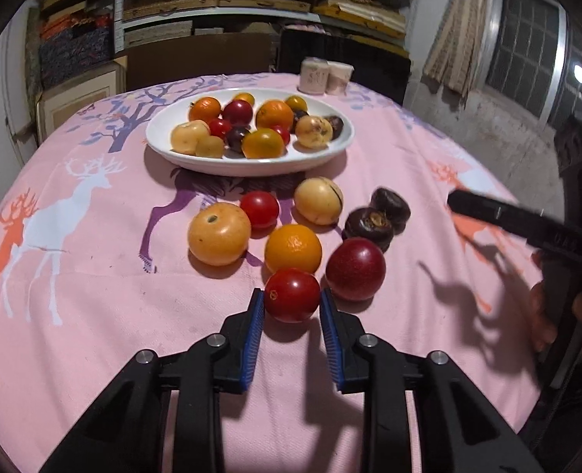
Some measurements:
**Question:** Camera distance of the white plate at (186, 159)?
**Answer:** 17.8 centimeters

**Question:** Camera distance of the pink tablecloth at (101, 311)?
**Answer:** 11.1 centimeters

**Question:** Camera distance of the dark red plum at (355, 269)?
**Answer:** 13.1 centimeters

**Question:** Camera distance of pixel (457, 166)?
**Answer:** 33.3 centimeters

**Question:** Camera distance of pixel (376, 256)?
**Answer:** 13.4 centimeters

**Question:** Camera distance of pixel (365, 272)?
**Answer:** 13.0 centimeters

